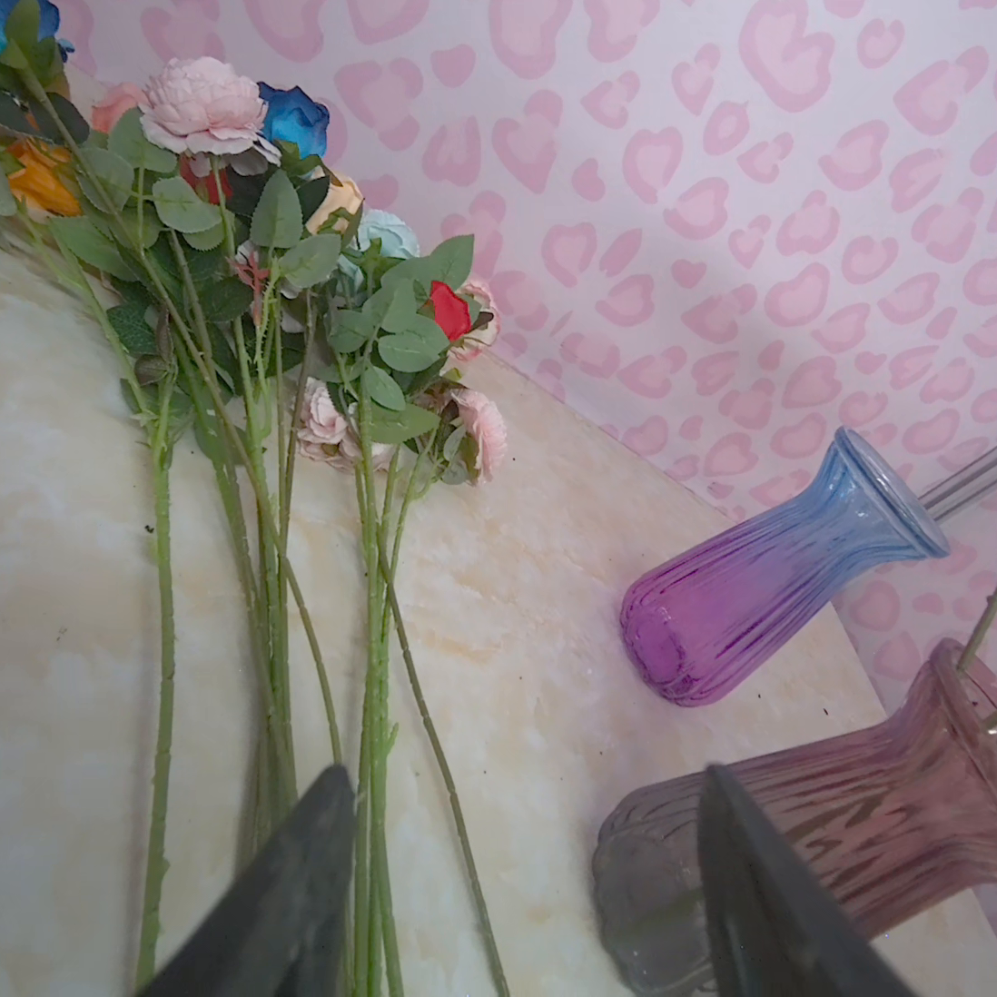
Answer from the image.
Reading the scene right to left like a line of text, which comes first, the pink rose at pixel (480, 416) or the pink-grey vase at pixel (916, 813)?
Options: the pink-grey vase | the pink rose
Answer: the pink-grey vase
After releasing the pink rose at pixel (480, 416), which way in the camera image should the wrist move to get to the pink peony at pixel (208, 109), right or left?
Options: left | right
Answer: left
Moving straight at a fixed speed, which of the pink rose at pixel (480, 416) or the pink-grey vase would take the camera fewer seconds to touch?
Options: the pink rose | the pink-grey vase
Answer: the pink-grey vase
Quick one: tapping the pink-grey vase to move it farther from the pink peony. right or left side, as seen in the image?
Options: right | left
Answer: left
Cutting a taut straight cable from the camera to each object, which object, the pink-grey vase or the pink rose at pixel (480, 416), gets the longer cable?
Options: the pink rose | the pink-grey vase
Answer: the pink rose
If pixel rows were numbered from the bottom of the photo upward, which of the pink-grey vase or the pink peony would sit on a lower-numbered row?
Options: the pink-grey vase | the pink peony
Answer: the pink-grey vase
